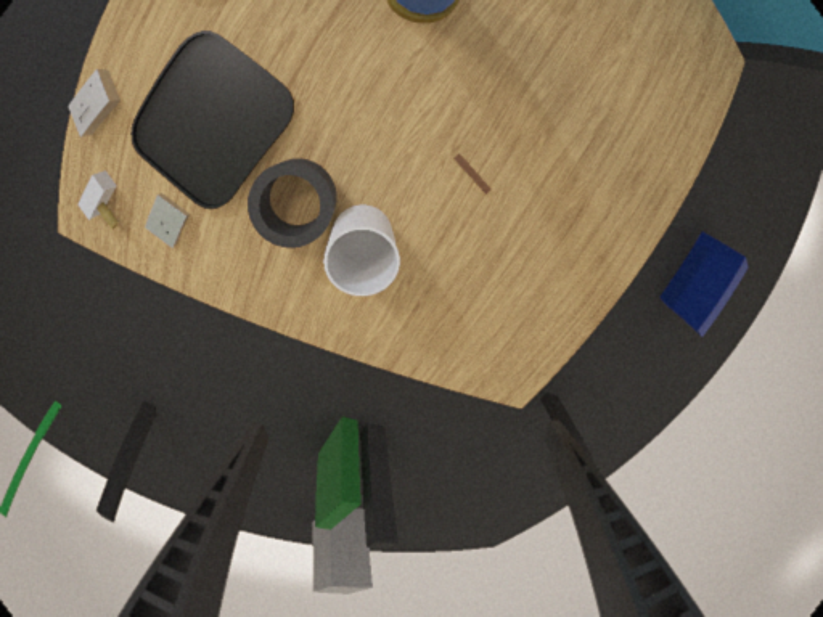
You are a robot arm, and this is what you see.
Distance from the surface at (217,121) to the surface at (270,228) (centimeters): 17 cm
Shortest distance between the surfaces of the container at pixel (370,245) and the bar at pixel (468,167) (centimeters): 12 cm
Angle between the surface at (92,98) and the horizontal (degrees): 1°
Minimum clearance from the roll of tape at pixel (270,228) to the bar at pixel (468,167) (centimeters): 16 cm
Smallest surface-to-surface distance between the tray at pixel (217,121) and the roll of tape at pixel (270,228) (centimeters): 2 cm
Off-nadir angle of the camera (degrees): 33°
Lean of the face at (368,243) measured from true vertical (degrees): 90°
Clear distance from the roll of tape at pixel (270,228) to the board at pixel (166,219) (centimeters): 11 cm
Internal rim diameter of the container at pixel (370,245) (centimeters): 8 cm
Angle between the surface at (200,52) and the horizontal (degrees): 0°
